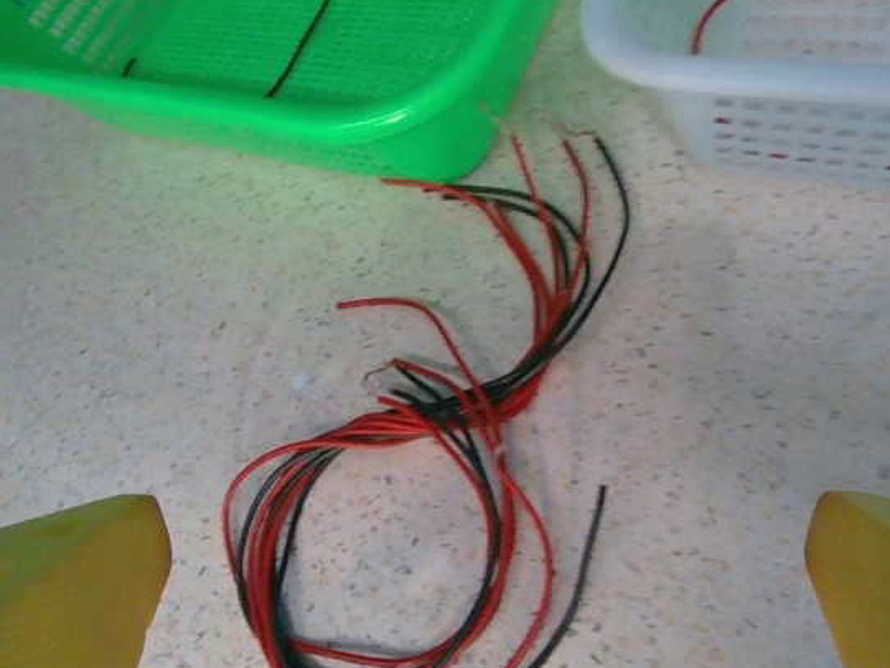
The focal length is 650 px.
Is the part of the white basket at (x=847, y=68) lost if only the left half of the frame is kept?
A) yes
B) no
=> A
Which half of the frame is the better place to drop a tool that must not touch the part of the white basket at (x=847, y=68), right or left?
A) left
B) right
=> A
